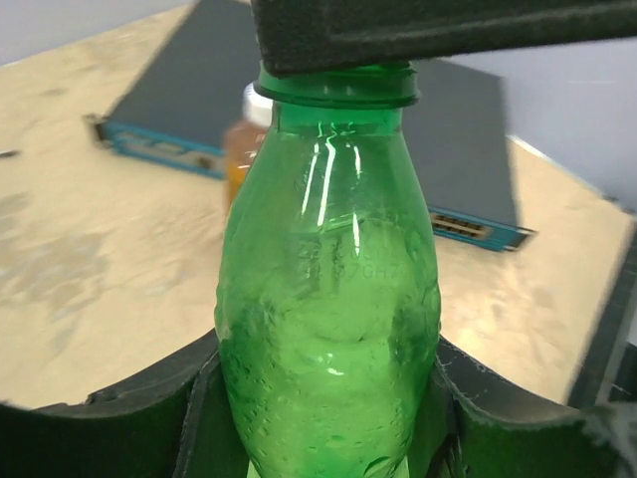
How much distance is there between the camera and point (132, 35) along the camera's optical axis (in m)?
0.594

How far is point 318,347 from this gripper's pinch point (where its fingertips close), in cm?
6.4

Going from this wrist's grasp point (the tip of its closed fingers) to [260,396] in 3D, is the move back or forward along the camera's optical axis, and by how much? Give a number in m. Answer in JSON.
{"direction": "back", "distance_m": 0.057}

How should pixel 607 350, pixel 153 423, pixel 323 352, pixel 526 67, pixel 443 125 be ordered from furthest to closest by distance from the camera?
pixel 526 67, pixel 443 125, pixel 607 350, pixel 323 352, pixel 153 423

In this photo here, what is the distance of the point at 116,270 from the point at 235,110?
0.683ft

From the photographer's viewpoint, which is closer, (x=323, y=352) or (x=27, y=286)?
(x=323, y=352)

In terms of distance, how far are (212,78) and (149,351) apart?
0.310 metres

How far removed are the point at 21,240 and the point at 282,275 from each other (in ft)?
1.346

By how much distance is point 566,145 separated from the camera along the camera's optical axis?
0.617m

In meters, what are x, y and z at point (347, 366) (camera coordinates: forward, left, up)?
(0.085, -0.006, -0.025)

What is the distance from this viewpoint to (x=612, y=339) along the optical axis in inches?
17.19

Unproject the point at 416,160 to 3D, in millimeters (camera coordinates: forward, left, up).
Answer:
(480, -112, 89)

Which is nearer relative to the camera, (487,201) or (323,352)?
(323,352)

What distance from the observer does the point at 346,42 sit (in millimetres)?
63

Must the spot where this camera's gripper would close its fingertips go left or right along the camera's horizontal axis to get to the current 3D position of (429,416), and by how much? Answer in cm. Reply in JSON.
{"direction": "right", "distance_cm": 1.7}

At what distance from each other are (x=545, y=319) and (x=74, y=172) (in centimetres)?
51.3

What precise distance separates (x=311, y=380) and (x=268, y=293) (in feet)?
0.065

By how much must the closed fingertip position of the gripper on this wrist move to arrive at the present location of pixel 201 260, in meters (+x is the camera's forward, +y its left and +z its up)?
(0.270, 0.115, 0.005)

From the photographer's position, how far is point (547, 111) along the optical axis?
0.608 metres

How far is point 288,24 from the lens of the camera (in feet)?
0.216

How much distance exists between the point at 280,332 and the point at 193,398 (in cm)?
2.0

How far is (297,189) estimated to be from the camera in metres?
0.081

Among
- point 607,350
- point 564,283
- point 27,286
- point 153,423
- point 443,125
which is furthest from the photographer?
point 443,125

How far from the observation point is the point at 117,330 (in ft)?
1.213

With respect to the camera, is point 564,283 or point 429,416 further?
point 564,283

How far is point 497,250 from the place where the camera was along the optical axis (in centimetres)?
47.9

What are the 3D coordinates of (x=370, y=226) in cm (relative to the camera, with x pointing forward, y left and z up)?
(8.2, -1.0, 0.2)
